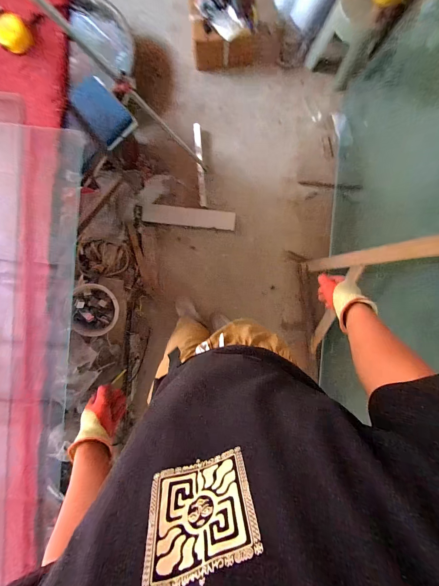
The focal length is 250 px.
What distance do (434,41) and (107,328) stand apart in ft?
8.836

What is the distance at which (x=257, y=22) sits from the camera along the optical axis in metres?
1.314

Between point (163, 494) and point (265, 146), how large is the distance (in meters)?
1.689

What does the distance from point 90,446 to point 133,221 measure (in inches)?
45.35

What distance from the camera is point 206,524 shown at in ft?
0.623

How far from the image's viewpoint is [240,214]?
1.555 metres

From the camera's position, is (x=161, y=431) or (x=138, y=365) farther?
(x=138, y=365)

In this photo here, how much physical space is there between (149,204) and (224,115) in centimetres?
68.3

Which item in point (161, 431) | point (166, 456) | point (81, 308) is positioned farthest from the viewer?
point (81, 308)

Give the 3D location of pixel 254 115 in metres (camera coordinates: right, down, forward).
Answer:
(0.204, -1.047, 1.450)

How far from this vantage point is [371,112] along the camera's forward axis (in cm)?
149.4

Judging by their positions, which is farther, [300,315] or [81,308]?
[300,315]

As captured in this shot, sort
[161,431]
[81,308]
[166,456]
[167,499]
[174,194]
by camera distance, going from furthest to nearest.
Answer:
[174,194] → [81,308] → [161,431] → [166,456] → [167,499]

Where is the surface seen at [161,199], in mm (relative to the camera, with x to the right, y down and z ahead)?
(-341, -549, 1441)

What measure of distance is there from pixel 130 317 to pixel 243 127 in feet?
4.321

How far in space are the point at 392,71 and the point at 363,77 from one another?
0.442 feet

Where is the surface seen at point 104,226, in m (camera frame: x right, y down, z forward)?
(-0.614, -0.354, 1.320)

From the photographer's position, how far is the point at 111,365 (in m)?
1.266

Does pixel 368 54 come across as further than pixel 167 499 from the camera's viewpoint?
Yes

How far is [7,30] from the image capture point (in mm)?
589

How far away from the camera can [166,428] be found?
29.0cm

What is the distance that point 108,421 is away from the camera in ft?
2.014

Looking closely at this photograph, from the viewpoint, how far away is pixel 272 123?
145.4cm
